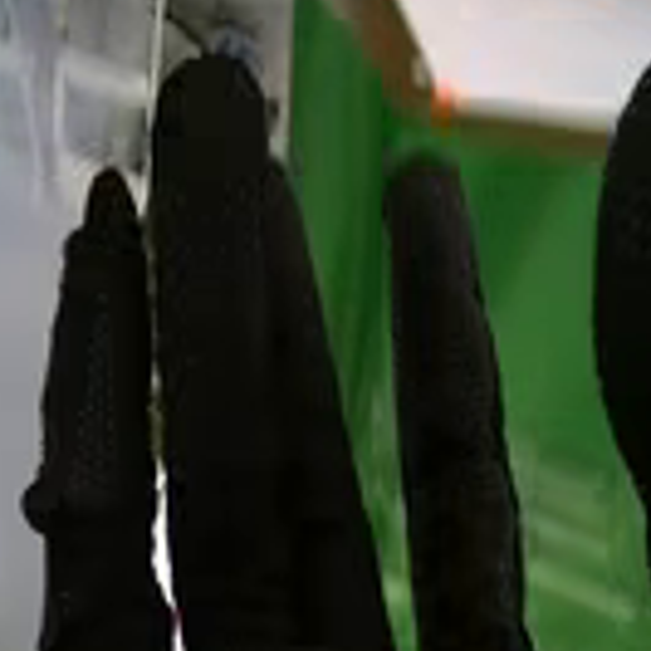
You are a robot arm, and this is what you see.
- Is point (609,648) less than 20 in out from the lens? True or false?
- false
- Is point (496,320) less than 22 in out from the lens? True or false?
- false
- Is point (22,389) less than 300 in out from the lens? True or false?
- true
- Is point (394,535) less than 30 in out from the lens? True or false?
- false
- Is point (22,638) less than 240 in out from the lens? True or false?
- true
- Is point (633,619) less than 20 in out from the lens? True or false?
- false
